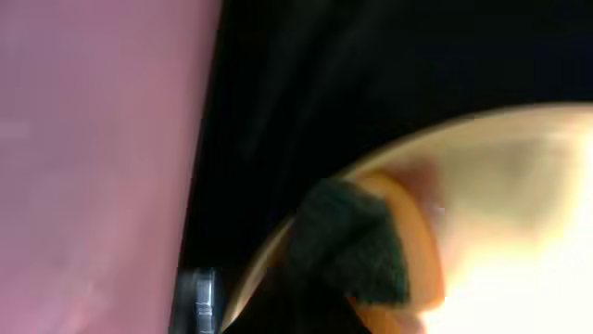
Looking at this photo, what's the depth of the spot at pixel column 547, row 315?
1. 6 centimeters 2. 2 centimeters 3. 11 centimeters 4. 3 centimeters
3

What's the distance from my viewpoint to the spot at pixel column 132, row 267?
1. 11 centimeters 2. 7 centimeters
1

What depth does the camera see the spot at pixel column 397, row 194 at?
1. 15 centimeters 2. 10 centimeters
2

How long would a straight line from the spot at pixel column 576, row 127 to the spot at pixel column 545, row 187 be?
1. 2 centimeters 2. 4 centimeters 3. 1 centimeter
1

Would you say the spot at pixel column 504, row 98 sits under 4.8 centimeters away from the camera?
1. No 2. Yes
1

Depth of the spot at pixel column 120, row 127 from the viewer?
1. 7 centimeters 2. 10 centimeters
2

